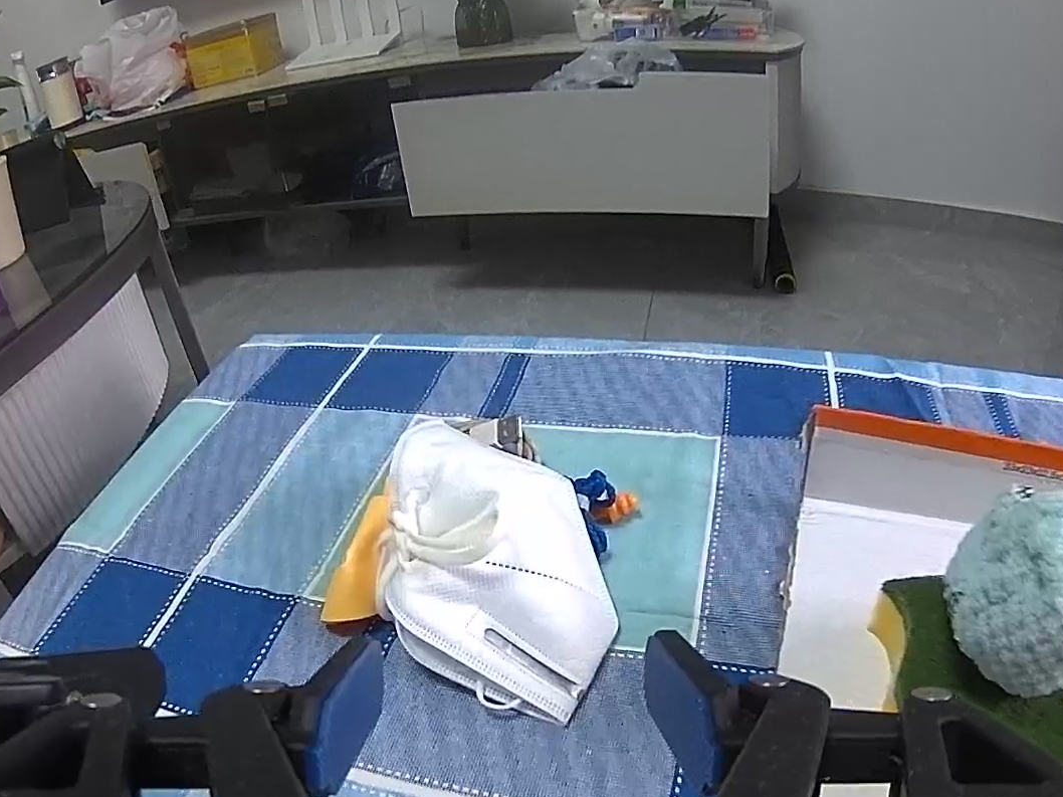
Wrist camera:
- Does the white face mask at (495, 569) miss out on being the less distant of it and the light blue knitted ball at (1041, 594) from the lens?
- yes
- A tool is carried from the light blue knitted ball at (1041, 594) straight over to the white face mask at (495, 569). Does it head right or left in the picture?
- left
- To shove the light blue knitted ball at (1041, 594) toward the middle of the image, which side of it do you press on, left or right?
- right
